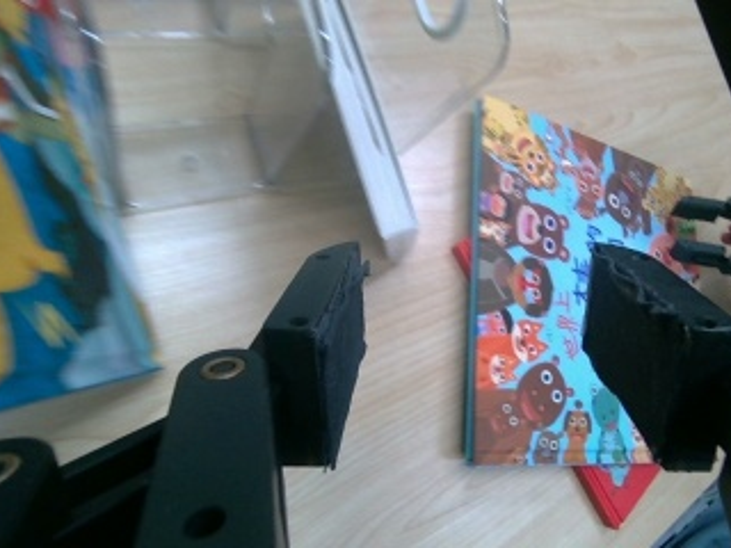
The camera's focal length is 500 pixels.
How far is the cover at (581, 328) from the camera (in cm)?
40.5
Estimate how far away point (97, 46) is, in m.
0.270
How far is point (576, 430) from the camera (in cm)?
35.6
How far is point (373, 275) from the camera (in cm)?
32.5
